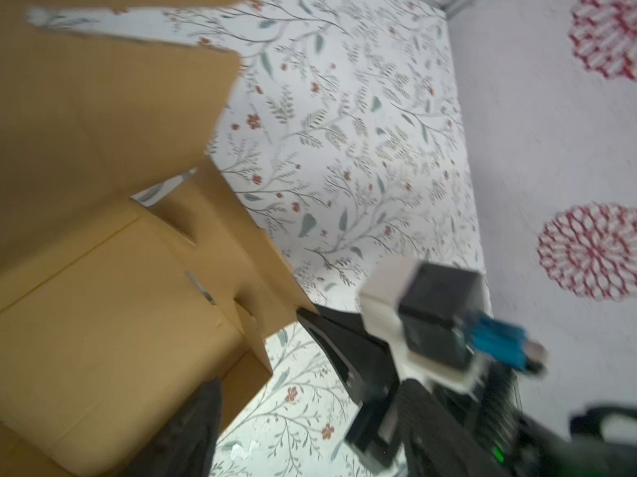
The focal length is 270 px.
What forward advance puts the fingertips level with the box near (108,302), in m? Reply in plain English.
Measured along the approach axis, the fingertips are short of the box near (108,302) by 0.109 m.

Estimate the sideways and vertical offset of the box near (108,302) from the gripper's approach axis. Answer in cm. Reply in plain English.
To line the gripper up with the box near (108,302) in its own frame, it should move 16.1 cm left and 5.2 cm down.

